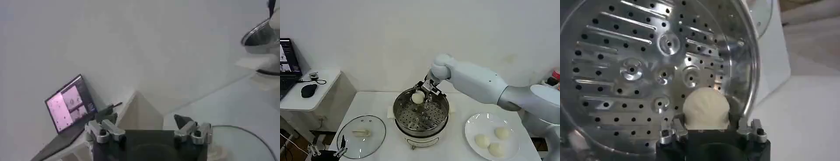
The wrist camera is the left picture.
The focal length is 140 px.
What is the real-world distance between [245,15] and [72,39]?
81.8cm

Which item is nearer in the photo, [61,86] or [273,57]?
[273,57]

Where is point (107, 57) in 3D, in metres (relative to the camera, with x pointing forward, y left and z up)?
(0.772, 0.167, 0.122)

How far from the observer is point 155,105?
80.1 centimetres

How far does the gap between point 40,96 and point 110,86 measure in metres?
0.526

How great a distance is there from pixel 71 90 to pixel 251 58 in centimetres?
86.0

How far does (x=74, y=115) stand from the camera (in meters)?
0.864

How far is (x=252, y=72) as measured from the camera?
0.631 metres

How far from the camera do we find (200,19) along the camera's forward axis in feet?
2.016

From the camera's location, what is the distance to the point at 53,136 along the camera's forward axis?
3.477 ft

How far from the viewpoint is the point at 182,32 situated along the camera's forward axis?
0.648m

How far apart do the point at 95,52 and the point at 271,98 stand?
756 mm

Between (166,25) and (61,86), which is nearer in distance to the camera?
(166,25)

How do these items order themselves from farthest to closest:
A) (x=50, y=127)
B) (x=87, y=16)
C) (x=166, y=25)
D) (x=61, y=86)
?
(x=50, y=127), (x=61, y=86), (x=87, y=16), (x=166, y=25)

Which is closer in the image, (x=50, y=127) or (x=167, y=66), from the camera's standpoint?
(x=167, y=66)

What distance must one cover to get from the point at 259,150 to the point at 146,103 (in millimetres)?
527

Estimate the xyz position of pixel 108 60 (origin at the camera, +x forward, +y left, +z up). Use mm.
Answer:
(776, 165, 111)

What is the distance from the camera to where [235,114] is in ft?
1.601

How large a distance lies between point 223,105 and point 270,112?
163 mm

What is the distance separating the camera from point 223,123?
488 mm

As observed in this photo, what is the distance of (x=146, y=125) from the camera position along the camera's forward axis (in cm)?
83.1

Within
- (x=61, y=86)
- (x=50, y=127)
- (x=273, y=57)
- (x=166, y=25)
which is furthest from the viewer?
(x=50, y=127)

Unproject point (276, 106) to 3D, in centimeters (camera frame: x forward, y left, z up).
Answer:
(41.6, -39.8, -7.6)
